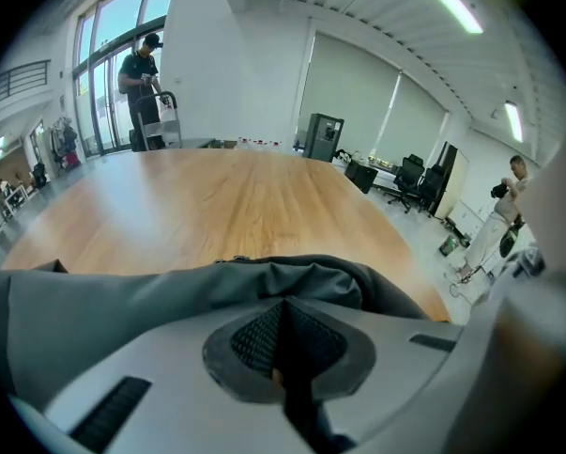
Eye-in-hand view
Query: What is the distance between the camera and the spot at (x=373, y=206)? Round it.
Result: ~13 inches
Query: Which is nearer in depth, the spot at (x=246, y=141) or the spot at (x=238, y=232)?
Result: The spot at (x=238, y=232)
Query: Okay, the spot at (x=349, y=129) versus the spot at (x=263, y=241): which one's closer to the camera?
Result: The spot at (x=263, y=241)
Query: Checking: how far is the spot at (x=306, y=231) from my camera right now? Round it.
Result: ~8 inches
